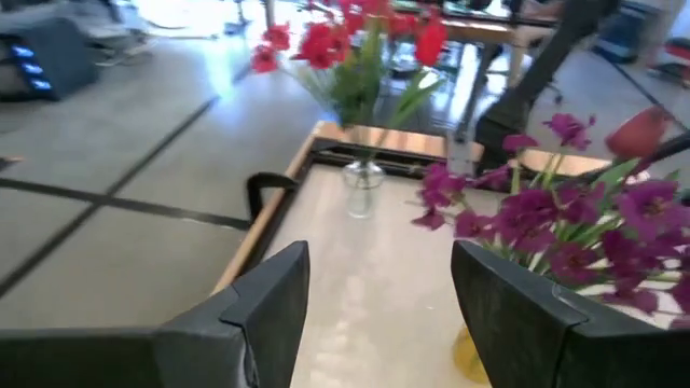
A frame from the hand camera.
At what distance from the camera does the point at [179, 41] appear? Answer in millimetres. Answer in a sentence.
From the viewpoint of this photo, the point at [179, 41] is 4165 millimetres away.

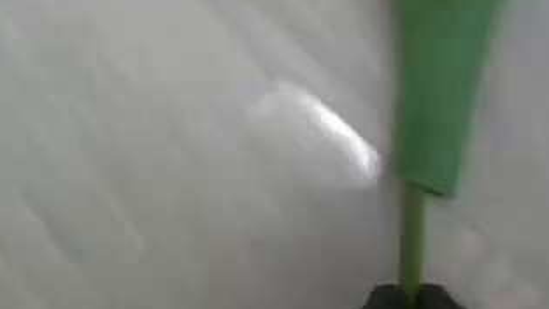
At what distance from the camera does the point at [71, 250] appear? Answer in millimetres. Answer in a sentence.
From the viewpoint of this photo, the point at [71, 250] is 111 millimetres away.

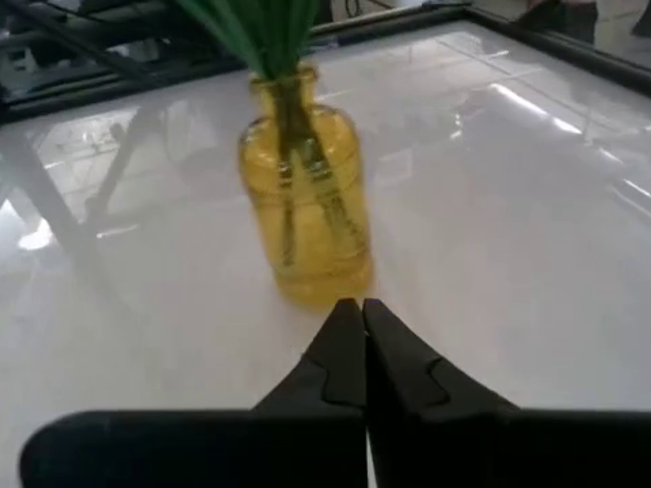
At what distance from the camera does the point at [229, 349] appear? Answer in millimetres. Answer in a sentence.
From the viewpoint of this photo, the point at [229, 349] is 240 millimetres away.

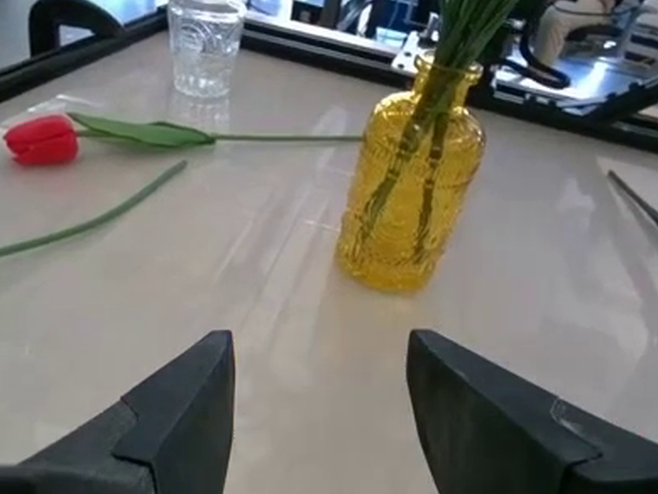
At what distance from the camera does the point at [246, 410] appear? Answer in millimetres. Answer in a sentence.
From the viewpoint of this photo, the point at [246, 410] is 242 millimetres away.

